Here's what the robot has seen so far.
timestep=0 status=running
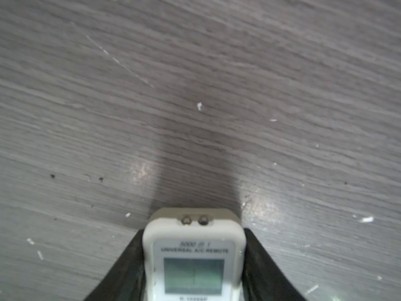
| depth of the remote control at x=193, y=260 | 76 mm |
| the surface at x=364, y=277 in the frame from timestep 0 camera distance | 120 mm |
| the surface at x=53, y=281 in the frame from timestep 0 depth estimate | 116 mm |
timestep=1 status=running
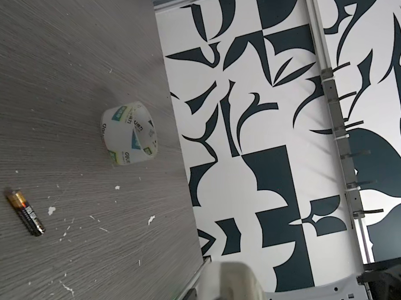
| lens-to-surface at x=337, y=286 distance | 416 mm |
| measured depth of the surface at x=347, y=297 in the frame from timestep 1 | 400 mm |
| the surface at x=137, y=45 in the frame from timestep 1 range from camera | 685 mm |
